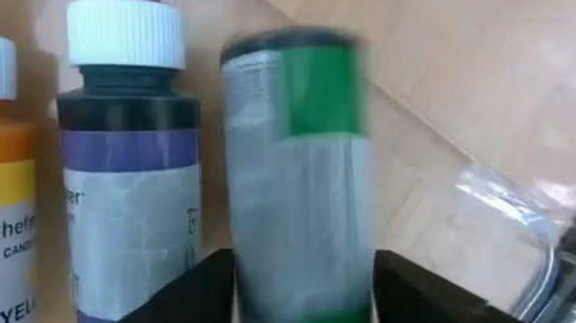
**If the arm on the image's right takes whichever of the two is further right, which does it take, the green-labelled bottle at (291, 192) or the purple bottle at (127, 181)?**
the green-labelled bottle

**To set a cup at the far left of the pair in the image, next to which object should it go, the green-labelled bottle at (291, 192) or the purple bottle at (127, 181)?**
the purple bottle

